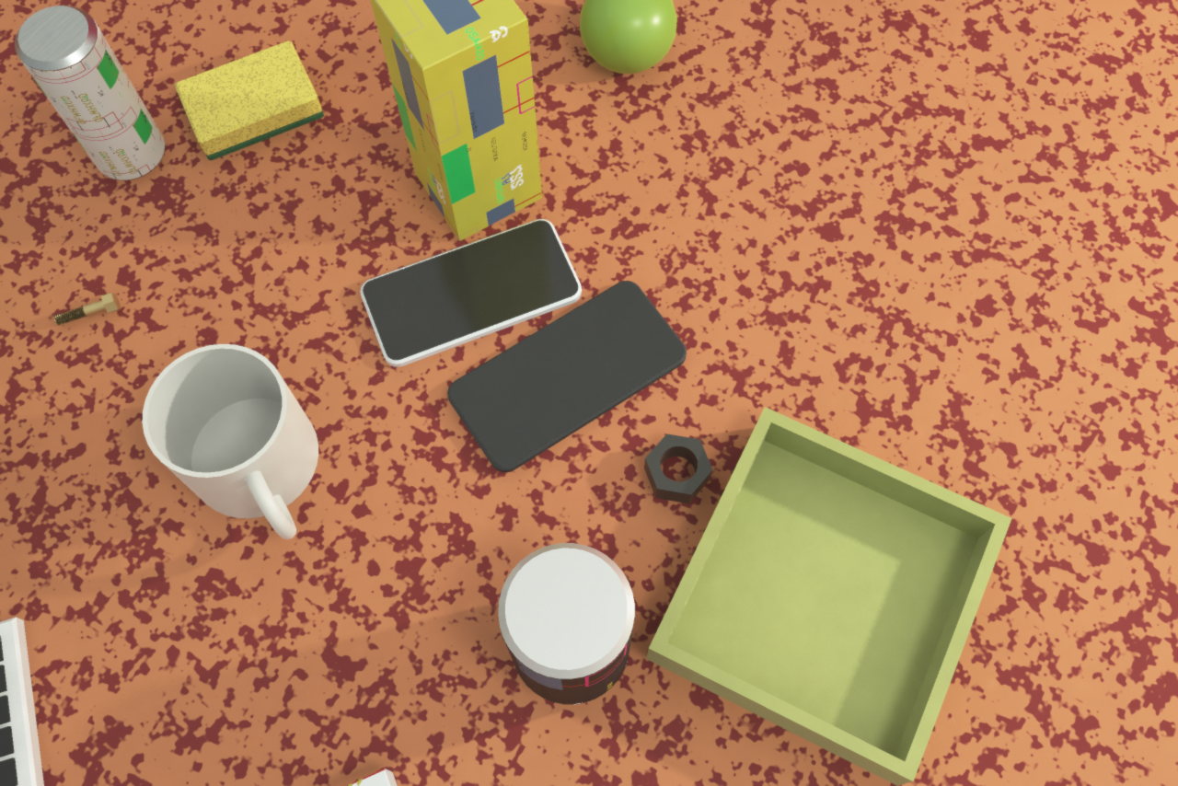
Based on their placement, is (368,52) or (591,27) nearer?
(591,27)

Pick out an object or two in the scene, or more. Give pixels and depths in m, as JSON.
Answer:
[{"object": "phone", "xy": [469, 292], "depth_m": 0.800}, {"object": "tray", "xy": [832, 595], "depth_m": 0.720}]

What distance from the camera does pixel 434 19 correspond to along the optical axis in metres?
0.662

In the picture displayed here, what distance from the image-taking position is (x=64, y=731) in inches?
27.32

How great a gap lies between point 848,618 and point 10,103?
72.9 centimetres

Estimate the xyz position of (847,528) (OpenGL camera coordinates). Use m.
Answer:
(0.168, -0.088, -0.737)

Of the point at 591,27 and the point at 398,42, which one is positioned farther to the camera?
the point at 591,27

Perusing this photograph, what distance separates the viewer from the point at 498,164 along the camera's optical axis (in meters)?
0.770

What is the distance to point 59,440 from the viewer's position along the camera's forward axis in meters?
0.768

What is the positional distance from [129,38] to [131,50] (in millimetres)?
12

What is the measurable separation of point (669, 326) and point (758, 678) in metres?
0.245

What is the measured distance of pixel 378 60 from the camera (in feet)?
2.918

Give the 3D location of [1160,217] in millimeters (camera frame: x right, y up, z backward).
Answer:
(419, 128, -830)

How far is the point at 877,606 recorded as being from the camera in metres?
0.717

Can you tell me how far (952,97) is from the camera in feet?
2.863

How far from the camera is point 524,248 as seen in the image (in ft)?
2.669

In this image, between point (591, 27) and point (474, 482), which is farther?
point (591, 27)

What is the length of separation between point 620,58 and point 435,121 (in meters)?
0.206
